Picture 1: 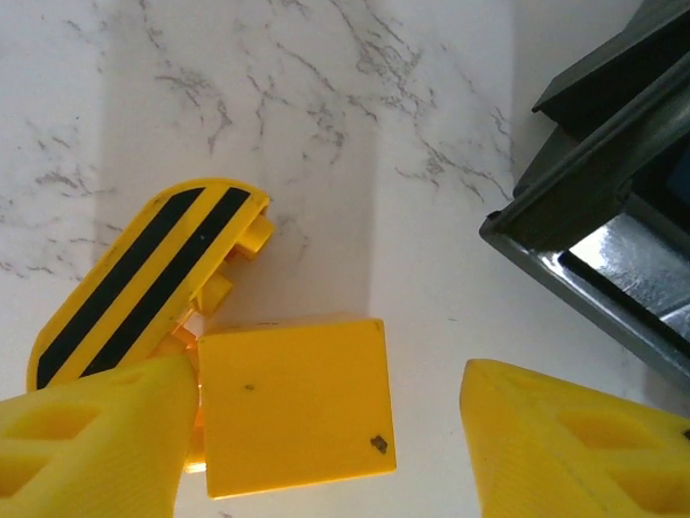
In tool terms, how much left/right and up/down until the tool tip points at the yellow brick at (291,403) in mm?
left: 7mm and down: 0mm
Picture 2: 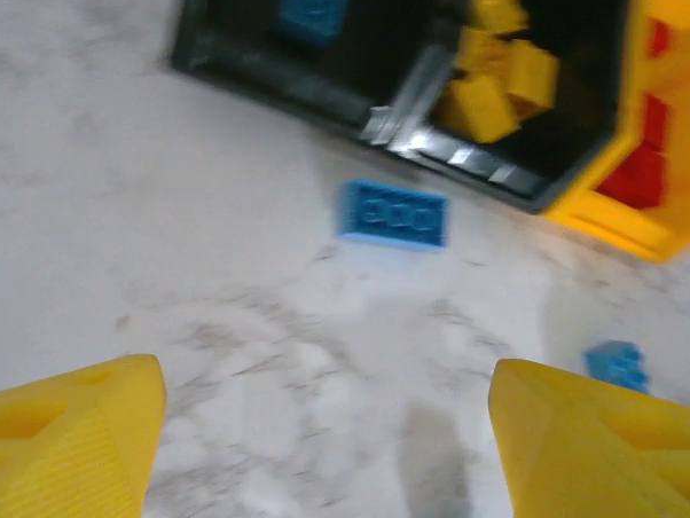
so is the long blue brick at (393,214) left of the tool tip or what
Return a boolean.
false
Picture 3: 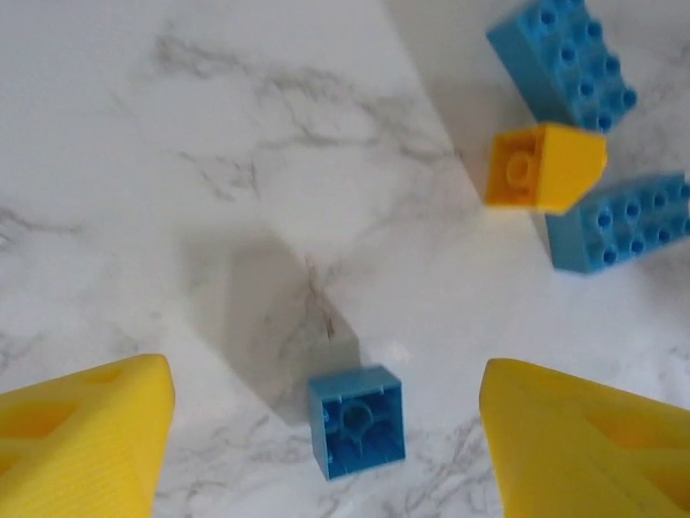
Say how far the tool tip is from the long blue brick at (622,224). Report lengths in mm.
approximately 167mm
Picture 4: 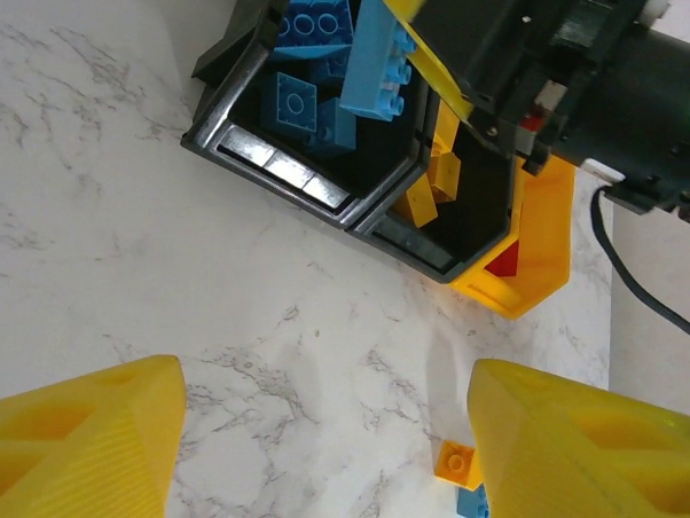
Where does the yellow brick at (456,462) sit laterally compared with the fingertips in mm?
right: 112mm
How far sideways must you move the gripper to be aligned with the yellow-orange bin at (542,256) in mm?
right: 209mm
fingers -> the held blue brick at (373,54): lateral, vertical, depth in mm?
right: 20mm, up: 45mm and forward: 165mm
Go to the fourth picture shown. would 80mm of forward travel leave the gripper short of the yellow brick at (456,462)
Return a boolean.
true
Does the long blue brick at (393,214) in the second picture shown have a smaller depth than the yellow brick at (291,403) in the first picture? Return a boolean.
false
